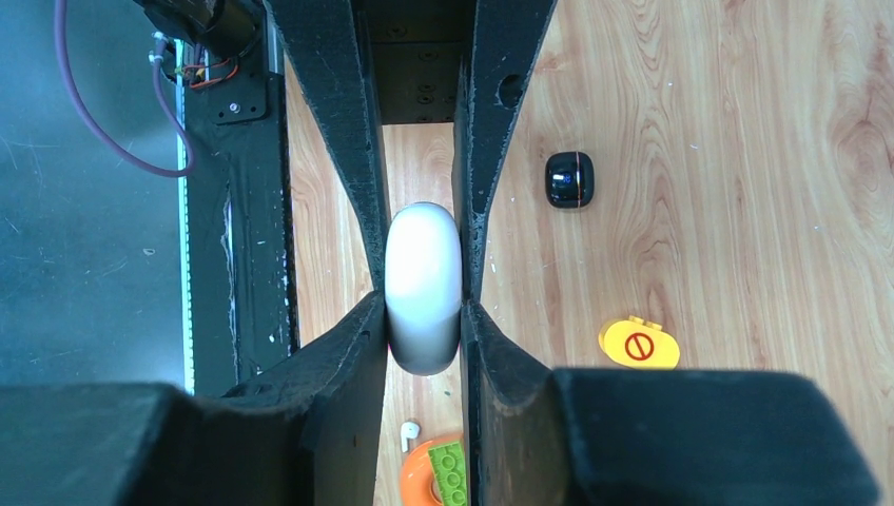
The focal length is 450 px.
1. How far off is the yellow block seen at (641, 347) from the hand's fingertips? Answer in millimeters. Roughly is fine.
307
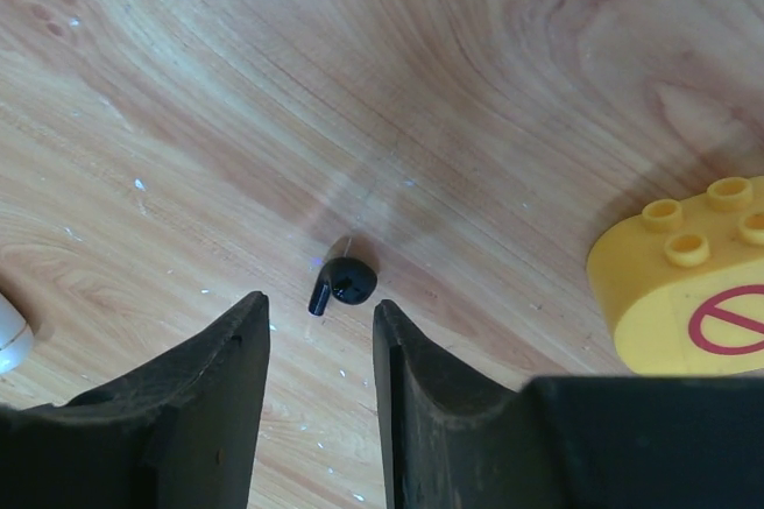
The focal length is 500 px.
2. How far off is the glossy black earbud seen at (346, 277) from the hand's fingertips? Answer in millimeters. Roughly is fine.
20
